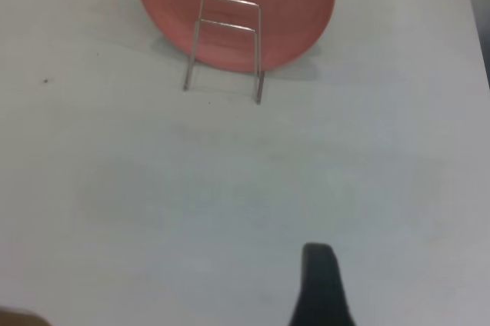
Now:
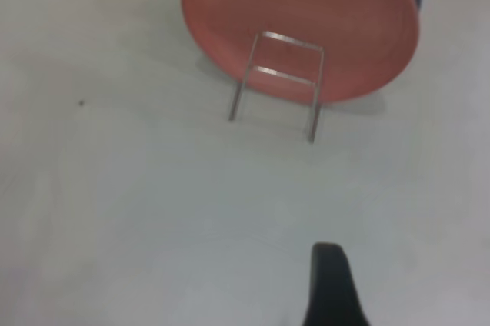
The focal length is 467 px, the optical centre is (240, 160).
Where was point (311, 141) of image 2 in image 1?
[258, 104]
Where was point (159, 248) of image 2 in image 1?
[124, 196]
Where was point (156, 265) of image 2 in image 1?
[122, 211]
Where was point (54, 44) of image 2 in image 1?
[18, 35]
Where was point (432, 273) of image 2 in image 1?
[373, 200]
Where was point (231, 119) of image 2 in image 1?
[185, 89]
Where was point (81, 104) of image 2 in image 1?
[45, 82]
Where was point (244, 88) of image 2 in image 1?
[194, 60]
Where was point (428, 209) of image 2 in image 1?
[364, 150]
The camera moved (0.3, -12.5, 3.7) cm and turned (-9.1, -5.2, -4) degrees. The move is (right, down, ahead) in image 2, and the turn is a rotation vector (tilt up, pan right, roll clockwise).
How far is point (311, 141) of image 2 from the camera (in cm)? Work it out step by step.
Match in image 1: (258, 104)
Lens distortion: small
Corrected for the turn = (258, 104) rotated by (9.1, 5.2, 4) degrees = (309, 29)
Parallax in y = 29 - 141 = -112 px
Pixels from centre = 29 - 160 = -131 px
Depth = (focal length * move down - pixels from centre * move ahead) / parallax = (467 * (-12.5) - (-131) * 3.7) / (-112) = (-5837.5 - (-484.7)) / (-112) = -5352.8 / (-112) = 47.8 cm
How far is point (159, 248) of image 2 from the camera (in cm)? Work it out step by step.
Match in image 1: (124, 196)
Lens distortion: small
Corrected for the turn = (124, 196) rotated by (9.1, 5.2, 4) degrees = (168, 115)
Parallax in y = 115 - 248 = -133 px
Pixels from centre = 115 - 160 = -45 px
Depth = (focal length * move down - pixels from centre * move ahead) / parallax = (467 * (-12.5) - (-45) * 3.7) / (-133) = (-5837.5 - (-166.5)) / (-133) = -5671 / (-133) = 42.6 cm
